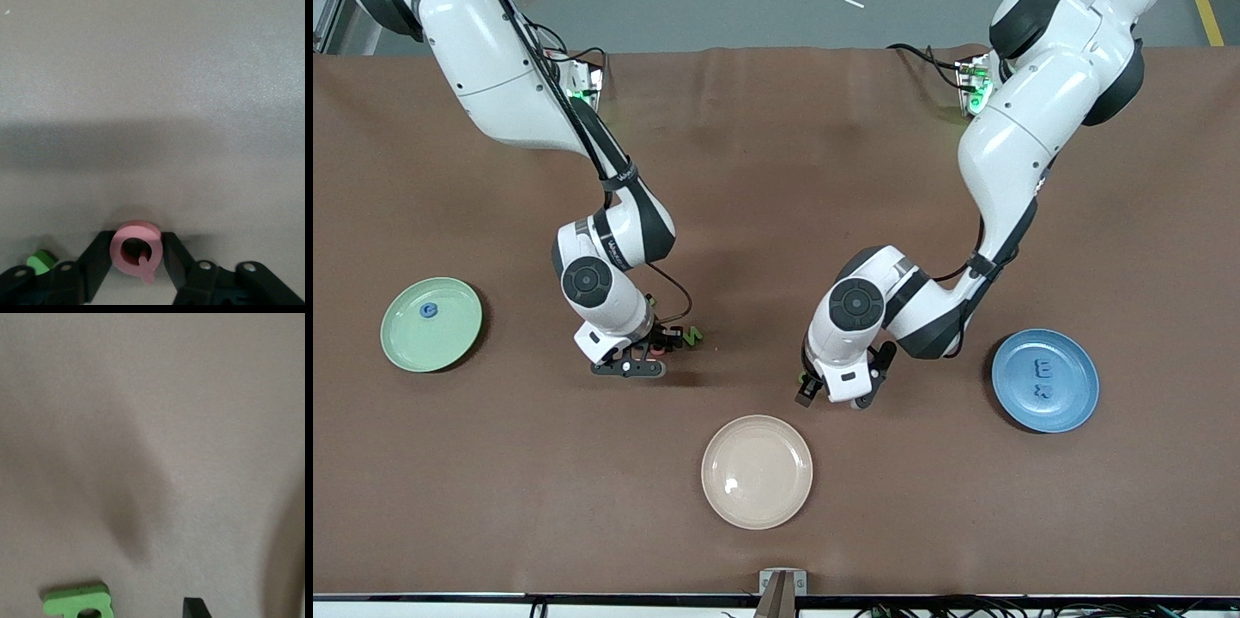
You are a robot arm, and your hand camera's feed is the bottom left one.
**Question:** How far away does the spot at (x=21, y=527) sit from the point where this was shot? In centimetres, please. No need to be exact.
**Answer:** roughly 17 cm

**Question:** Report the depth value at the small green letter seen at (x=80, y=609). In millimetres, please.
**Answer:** roughly 173 mm

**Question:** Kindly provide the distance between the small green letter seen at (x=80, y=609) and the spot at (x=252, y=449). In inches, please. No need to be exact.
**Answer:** roughly 4 in

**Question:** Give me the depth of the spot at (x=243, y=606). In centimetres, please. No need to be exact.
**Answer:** roughly 19 cm

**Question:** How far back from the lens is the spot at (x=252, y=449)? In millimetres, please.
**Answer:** roughly 179 mm

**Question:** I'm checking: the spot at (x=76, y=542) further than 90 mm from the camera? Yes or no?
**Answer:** yes

